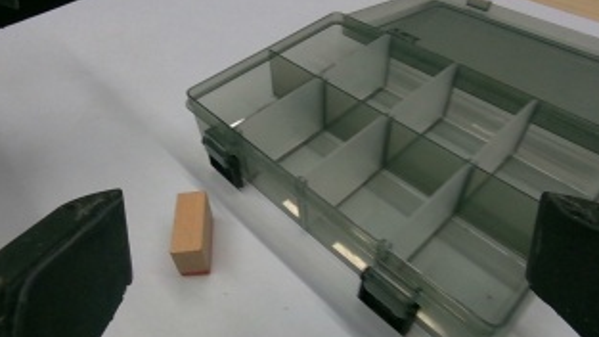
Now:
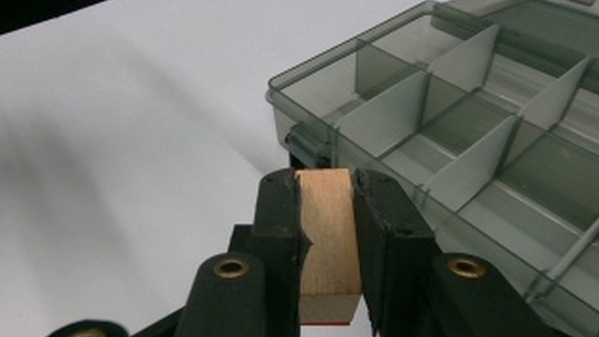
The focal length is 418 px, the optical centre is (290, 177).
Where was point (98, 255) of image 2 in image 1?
hidden
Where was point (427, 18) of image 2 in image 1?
[337, 27]
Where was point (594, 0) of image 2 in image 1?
[489, 7]
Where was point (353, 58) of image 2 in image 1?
[267, 66]
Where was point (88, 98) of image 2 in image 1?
[29, 108]
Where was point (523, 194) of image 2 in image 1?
[405, 181]
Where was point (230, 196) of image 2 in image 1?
[157, 194]
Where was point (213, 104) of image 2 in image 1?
[146, 110]
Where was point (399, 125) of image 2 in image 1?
[305, 124]
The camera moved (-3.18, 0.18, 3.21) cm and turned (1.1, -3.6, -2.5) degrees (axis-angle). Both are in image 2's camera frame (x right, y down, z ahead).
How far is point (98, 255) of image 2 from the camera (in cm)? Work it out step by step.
Same point in image 1: hidden, so can't triangulate
Depth by eye ≈ 19.6 cm
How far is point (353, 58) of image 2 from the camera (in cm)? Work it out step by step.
Same point in image 1: (267, 66)
Lens distortion: small
With the camera's turn undone = (267, 66) rotated by (-1.1, 3.6, 2.5) degrees = (298, 74)
Shift in x = 298 − 353 = -55 px
Pixels from centre = 298 − 290 = 8 px
Depth = (focal length × move right − pixels from centre × move ahead) ÷ shift = (418 × (-3.18) − 8 × 3.21) ÷ (-55) = (-1329.24 − 25.68) ÷ (-55) = -1354.92 ÷ (-55) = 24.6 cm
